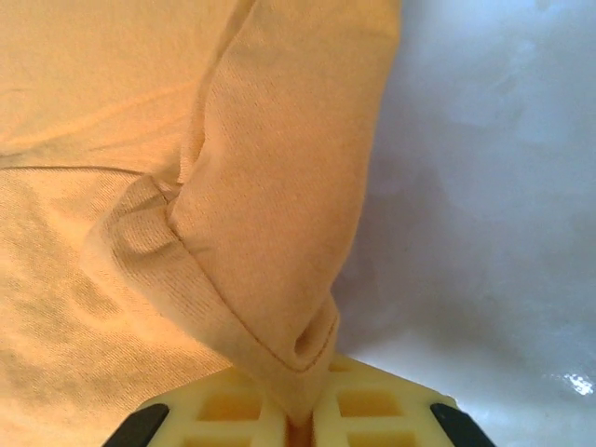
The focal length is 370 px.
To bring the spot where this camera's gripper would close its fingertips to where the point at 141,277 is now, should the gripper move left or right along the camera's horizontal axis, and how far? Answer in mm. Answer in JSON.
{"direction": "left", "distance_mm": 35}

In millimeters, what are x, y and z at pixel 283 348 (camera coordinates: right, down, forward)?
(-3, 25, 75)

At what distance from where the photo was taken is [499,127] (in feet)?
0.327

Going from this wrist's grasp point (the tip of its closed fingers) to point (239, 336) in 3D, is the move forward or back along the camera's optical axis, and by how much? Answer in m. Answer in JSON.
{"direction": "back", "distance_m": 0.019}

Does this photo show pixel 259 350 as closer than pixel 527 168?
Yes

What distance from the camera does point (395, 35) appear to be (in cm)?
9.5

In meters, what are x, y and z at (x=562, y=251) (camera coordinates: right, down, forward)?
(0.071, 0.007, 0.097)

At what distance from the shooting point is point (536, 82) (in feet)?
0.315

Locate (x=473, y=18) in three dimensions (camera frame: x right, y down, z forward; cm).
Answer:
(4.8, -5.8, 10.0)

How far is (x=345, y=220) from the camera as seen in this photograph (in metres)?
0.086

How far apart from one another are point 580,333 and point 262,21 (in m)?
0.116

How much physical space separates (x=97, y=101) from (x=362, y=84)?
99 millimetres

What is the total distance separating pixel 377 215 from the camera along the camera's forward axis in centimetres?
11.2

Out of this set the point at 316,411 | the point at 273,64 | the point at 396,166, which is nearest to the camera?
the point at 316,411

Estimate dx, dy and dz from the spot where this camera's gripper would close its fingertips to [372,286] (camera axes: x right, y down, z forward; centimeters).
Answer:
(2.3, -1.7, 2.0)

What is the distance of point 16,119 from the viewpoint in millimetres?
144

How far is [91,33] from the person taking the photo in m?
0.132

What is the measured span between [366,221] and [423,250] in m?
0.019

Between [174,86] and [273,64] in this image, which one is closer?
[273,64]

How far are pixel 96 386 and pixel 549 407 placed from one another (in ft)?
0.467

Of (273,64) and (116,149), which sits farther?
(116,149)

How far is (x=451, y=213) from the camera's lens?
0.105 metres

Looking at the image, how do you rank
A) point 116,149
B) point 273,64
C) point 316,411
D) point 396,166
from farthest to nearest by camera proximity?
point 116,149 > point 396,166 > point 273,64 > point 316,411

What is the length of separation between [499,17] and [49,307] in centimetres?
17.5

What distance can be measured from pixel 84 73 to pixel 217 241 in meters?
0.101

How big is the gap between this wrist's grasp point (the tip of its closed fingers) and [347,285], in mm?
32

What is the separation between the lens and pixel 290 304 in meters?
0.078
